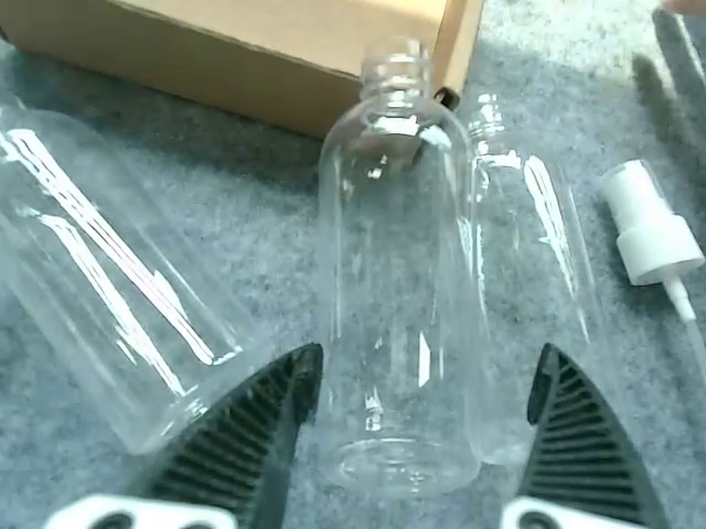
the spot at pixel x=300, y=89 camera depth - 16.3 cm
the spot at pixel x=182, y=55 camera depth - 16.2 cm
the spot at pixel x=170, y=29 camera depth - 15.5 cm
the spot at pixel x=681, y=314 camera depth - 16.5 cm
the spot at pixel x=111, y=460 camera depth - 13.1 cm
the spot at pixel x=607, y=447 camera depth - 8.8 cm
